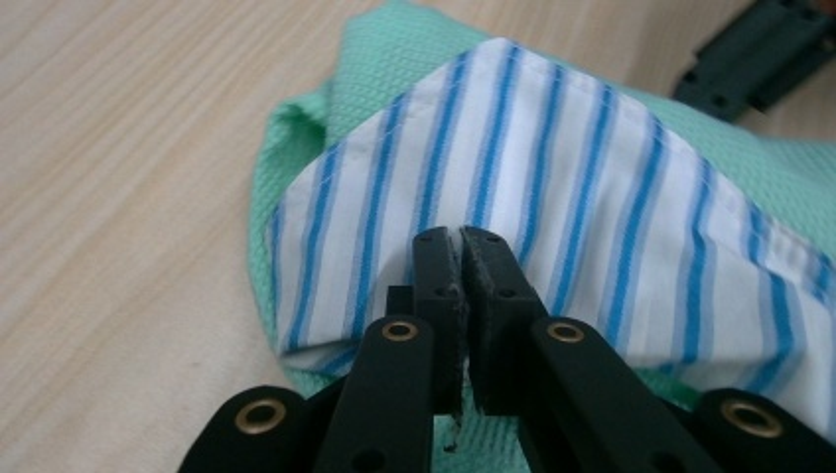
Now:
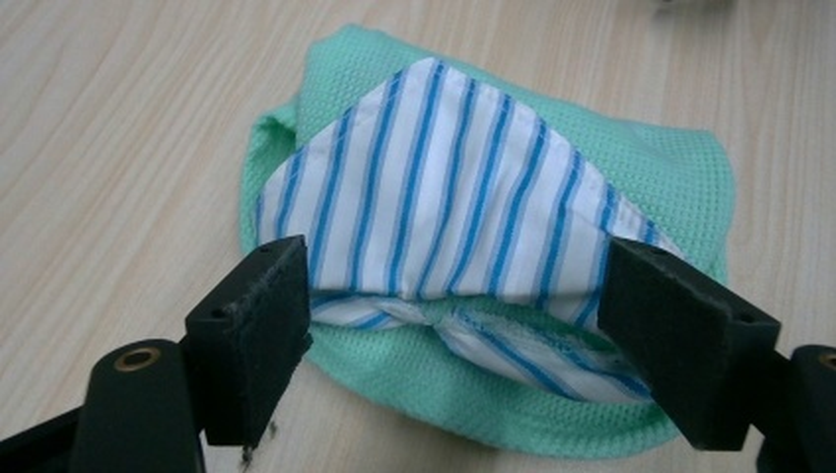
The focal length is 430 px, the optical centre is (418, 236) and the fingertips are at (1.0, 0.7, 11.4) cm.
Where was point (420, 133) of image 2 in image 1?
[492, 130]
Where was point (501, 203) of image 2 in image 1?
[611, 226]
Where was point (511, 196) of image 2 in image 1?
[624, 216]
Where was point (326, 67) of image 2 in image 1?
[370, 45]
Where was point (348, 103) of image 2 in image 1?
[397, 90]
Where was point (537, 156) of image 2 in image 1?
[655, 164]
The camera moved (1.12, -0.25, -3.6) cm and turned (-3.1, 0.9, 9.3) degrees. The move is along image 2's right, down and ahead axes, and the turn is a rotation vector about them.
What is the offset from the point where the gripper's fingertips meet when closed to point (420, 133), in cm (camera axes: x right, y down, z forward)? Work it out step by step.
Same point in image 1: (492, 130)
Lens distortion: small
Corrected for the turn = (492, 130) rotated by (3.1, -0.9, -9.3) degrees = (466, 95)
Parallax in x = 466 − 420 = 46 px
Pixels from centre = 466 − 418 = 48 px
Depth = (focal length × move right − pixels from centre × move ahead) ÷ parallax = (430 × 1.12 − 48 × (-3.6)) ÷ 46 = (481.6 − (-172.8)) ÷ 46 = 654.4 ÷ 46 = 14.2 cm
Right of the camera = (x − centre x) × depth ÷ focal length = (420 − 418) × 14.2 ÷ 430 = 0.1 cm
Down from the camera = (y − centre y) × depth ÷ focal length = (133 − 236) × 14.2 ÷ 430 = -3.4 cm
Offset = (right, down, depth) − fingertips = (0.1, -3.4, 14.2) − (1.0, 0.7, 11.4) = (-0.9, -4.1, 2.8) cm
Between the fingers? no
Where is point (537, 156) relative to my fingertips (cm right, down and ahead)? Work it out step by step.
Same point in image 1: (655, 164)
Lens distortion: small
Corrected for the turn = (655, 164) rotated by (3.1, -0.9, -9.3) degrees = (633, 103)
Parallax in x = 633 − 537 = 96 px
Pixels from centre = 633 − 418 = 215 px
Depth = (focal length × move right − pixels from centre × move ahead) ÷ parallax = (430 × 1.12 − 215 × (-3.6)) ÷ 96 = (481.6 − (-774)) ÷ 96 = 1255.6 ÷ 96 = 13.1 cm
Right of the camera = (x − centre x) × depth ÷ focal length = (537 − 418) × 13.1 ÷ 430 = 3.6 cm
Down from the camera = (y − centre y) × depth ÷ focal length = (156 − 236) × 13.1 ÷ 430 = -2.4 cm
Offset = (right, down, depth) − fingertips = (3.6, -2.4, 13.1) − (1.0, 0.7, 11.4) = (2.6, -3.1, 1.7) cm
Between the fingers? no
